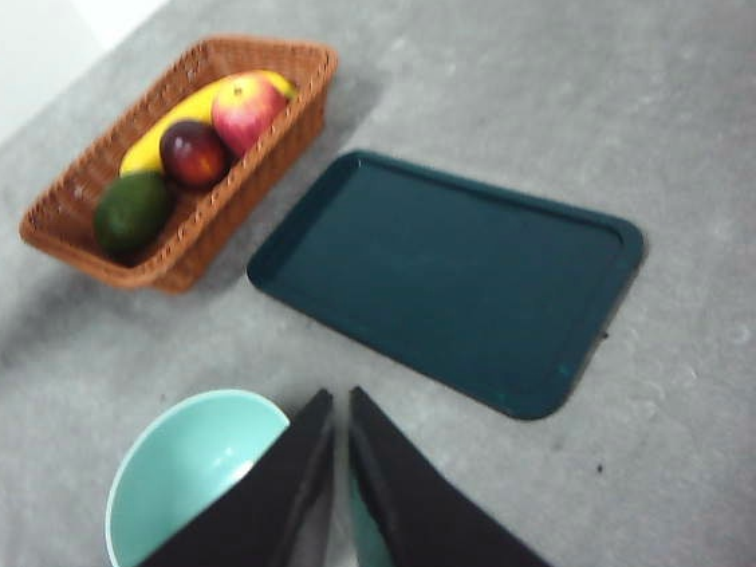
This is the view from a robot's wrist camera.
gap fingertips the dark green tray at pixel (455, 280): 321 millimeters.
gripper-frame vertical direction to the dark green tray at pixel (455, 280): Down.
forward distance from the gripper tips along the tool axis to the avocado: 387 millimeters.
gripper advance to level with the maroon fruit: 427 millimeters.
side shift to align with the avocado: 171 millimeters left.
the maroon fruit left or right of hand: Left.
